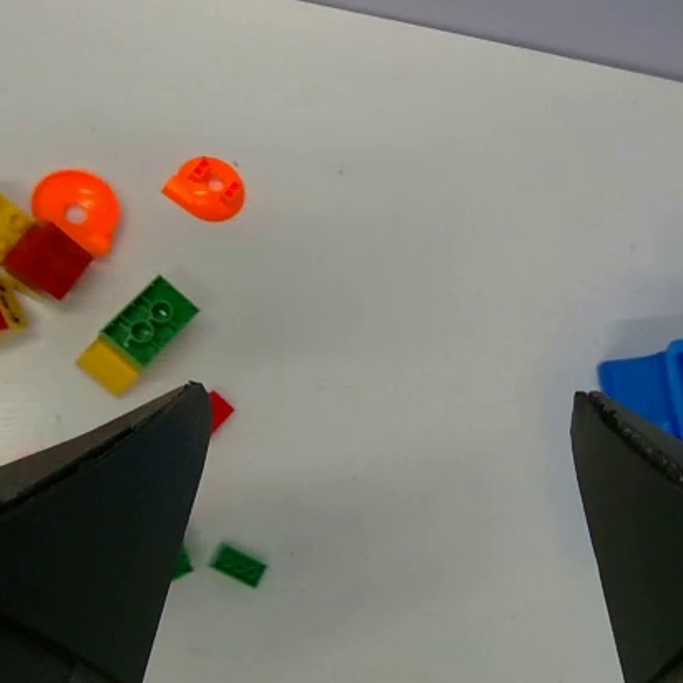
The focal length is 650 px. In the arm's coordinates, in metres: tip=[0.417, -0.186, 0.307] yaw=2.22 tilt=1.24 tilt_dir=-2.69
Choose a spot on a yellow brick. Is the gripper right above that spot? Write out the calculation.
Yellow brick: at (102, 361)
Where the gripper would land: (159, 473)
Offset right in the image ≈ -0.043 m
Offset up in the image ≈ 0.060 m
Image right, in the arm's axes = (cos(yaw), sin(yaw)) = (cos(2.22), sin(2.22)) = (-0.605, 0.797)
Image up, in the arm's axes = (-sin(yaw), cos(yaw)) = (-0.797, -0.605)
Move = offset right × image right + offset up × image up = -0.043 × (-0.605, 0.797) + 0.060 × (-0.797, -0.605) = (-0.022, -0.071) m
Target = tip + move = (0.417, -0.186) + (-0.022, -0.071) = (0.395, -0.257) m
Length of the move = √((-0.022)² + (-0.071)²) = 0.074 m
Lined up (within 0.02 m)? 0.074 ≥ 0.02, so no
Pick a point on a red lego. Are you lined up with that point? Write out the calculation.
Red lego: at (45, 260)
Where the gripper would land: (159, 473)
Offset right in the image ≈ -0.081 m
Offset up in the image ≈ 0.105 m
Image right, in the arm's axes = (cos(yaw), sin(yaw)) = (cos(2.22), sin(2.22)) = (-0.605, 0.797)
Image up, in the arm's axes = (-sin(yaw), cos(yaw)) = (-0.797, -0.605)
Move = offset right × image right + offset up × image up = -0.081 × (-0.605, 0.797) + 0.105 × (-0.797, -0.605) = (-0.035, -0.128) m
Target = tip + move = (0.417, -0.186) + (-0.035, -0.128) = (0.382, -0.314) m
Length of the move = √((-0.035)² + (-0.128)²) = 0.133 m
Lined up (within 0.02 m)? 0.133 ≥ 0.02, so no
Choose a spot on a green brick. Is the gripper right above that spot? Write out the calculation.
Green brick: at (145, 326)
Where the gripper would land: (159, 473)
Offset right in the image ≈ -0.025 m
Offset up in the image ≈ 0.080 m
Image right, in the arm's axes = (cos(yaw), sin(yaw)) = (cos(2.22), sin(2.22)) = (-0.605, 0.797)
Image up, in the arm's axes = (-sin(yaw), cos(yaw)) = (-0.797, -0.605)
Move = offset right × image right + offset up × image up = -0.025 × (-0.605, 0.797) + 0.080 × (-0.797, -0.605) = (-0.049, -0.068) m
Target = tip + move = (0.417, -0.186) + (-0.049, -0.068) = (0.368, -0.254) m
Length of the move = √((-0.049)² + (-0.068)²) = 0.084 m
Lined up (within 0.02 m)? 0.084 ≥ 0.02, so no
